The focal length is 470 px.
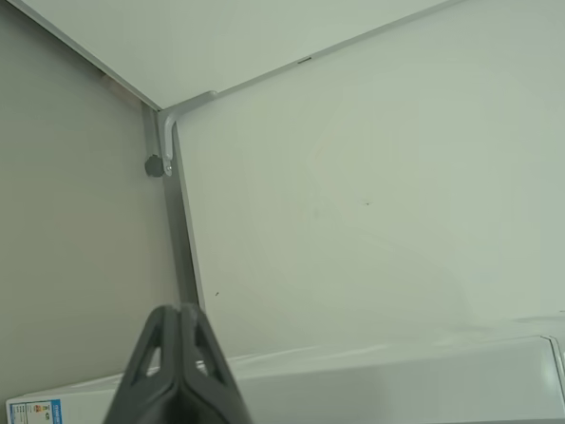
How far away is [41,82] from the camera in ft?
2.98

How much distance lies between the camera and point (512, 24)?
0.97m

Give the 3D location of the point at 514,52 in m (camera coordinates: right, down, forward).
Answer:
(0.410, -0.284, 0.962)

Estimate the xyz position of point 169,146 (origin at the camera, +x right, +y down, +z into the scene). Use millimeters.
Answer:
(-298, -174, 1238)

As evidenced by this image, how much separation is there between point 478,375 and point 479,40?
73.7cm

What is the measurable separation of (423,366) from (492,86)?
0.67 metres

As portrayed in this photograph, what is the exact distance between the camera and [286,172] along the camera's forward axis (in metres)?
1.09

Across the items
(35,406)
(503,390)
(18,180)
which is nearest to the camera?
(503,390)

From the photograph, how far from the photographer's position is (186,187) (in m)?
1.18

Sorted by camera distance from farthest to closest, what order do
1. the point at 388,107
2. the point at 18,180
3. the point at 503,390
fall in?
the point at 388,107
the point at 18,180
the point at 503,390

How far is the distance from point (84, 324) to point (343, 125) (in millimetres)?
687

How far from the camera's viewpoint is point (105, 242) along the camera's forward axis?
99.0 centimetres

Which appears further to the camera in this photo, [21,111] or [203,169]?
[203,169]

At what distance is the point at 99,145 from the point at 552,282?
2.998ft

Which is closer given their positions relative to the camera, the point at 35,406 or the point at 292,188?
the point at 35,406

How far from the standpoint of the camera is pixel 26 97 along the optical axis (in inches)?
33.44

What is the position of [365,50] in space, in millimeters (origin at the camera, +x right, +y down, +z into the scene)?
(171, -340, 1081)

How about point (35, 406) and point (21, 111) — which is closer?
point (35, 406)

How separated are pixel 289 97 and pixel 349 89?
0.451 feet

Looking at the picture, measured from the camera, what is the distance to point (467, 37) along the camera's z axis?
98.9cm

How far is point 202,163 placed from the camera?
3.865 feet

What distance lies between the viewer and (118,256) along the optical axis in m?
1.01

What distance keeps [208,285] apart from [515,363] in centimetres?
76.5
